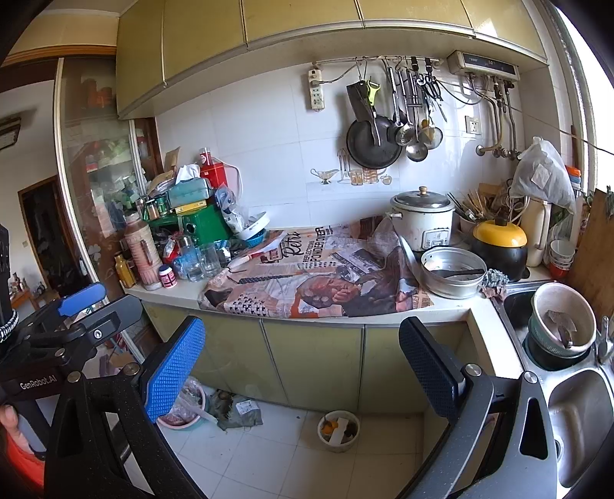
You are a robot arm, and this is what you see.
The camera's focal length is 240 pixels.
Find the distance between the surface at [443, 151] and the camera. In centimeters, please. 81.7 centimeters
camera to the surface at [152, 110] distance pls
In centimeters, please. 90.0 centimeters
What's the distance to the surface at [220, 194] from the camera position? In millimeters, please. 992 millimeters
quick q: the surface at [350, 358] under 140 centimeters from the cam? Yes
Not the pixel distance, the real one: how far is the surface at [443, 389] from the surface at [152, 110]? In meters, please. 1.433 meters
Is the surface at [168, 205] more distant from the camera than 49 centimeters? Yes
